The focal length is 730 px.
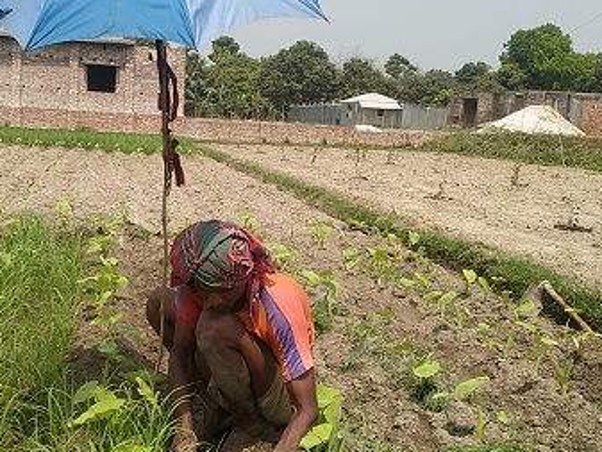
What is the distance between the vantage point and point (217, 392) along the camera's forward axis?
2836mm

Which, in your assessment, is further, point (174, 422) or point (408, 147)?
point (408, 147)

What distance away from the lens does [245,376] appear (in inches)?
100

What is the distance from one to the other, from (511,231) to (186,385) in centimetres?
637

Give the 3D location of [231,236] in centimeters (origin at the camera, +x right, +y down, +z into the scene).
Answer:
(-23, 4, 237)

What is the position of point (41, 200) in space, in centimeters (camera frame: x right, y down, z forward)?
(-315, -30, 854)

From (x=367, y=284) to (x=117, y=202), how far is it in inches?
174

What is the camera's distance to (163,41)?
8.45 ft

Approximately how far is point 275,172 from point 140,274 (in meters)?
9.85

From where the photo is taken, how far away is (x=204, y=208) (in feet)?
28.7

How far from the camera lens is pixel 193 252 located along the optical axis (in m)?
2.39

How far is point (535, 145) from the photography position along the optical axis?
78.6 feet

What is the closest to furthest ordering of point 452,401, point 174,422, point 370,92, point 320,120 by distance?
point 174,422 → point 452,401 → point 320,120 → point 370,92

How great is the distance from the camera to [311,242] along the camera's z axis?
261 inches

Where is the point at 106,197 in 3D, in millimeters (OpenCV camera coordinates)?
(-2515, -369, 9158)

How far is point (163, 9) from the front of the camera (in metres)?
2.40

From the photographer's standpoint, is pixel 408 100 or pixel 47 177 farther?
pixel 408 100

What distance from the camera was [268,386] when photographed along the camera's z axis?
2609mm

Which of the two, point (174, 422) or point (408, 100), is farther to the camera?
point (408, 100)

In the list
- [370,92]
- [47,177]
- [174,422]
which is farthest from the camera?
[370,92]

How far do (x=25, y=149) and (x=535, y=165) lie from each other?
14.0m

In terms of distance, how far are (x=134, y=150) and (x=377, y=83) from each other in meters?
40.3

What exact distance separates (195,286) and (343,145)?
2759cm
